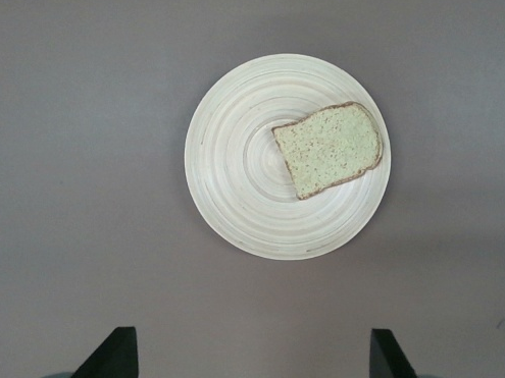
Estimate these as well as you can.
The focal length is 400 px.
The sideways and vertical offset from the gripper's axis to the bread at (x=329, y=148) is 8 centimetres right and 11 centimetres up.
In camera coordinates, the bread at (x=329, y=148) has a depth of 57 centimetres.
